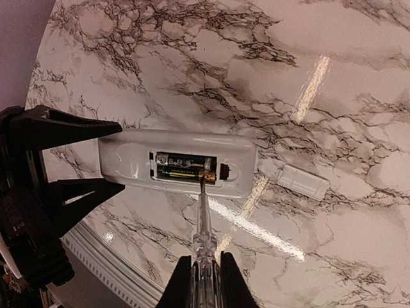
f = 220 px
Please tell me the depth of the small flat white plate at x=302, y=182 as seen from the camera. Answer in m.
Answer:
0.222 meters
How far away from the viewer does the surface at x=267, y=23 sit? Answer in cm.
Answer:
21.4 centimeters
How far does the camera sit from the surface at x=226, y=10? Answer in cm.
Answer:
23.0 centimeters
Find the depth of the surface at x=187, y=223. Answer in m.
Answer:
0.287 meters
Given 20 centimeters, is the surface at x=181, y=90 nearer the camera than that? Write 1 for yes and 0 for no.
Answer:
0
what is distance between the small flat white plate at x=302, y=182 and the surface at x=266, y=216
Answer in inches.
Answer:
2.3 inches
